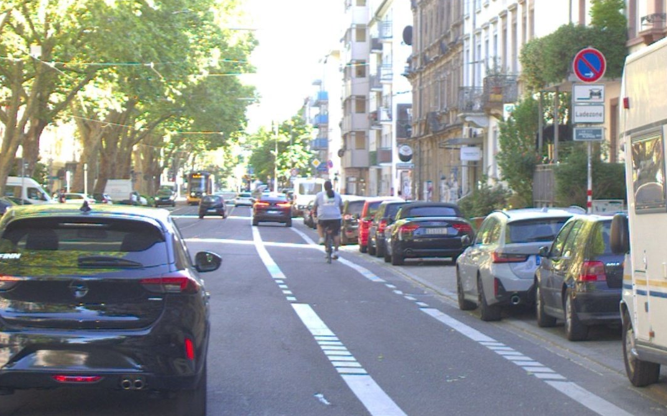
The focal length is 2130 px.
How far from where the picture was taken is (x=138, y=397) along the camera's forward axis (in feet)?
45.6

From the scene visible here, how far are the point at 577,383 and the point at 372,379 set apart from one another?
1.83 meters

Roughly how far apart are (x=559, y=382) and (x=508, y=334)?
255 inches

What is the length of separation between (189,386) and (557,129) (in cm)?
4747

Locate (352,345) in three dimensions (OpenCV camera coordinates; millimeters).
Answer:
(202, 1426, 22251)

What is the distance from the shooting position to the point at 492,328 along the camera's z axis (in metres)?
26.2

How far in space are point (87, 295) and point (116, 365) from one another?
476 millimetres

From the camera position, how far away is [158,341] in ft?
43.2

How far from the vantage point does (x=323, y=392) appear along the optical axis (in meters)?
16.9

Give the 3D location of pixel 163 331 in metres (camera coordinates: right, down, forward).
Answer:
(-1.07, 0.77, 13.35)

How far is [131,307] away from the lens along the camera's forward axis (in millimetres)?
13210

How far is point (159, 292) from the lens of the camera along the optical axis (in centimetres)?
1323

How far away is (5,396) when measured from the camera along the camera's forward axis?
13481mm

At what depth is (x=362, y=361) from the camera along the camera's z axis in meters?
20.1

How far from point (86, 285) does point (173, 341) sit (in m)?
0.64

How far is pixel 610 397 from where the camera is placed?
17.4 meters

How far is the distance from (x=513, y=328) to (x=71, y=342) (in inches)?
560

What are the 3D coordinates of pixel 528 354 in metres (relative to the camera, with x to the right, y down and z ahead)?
(1.97, 1.47, 21.68)
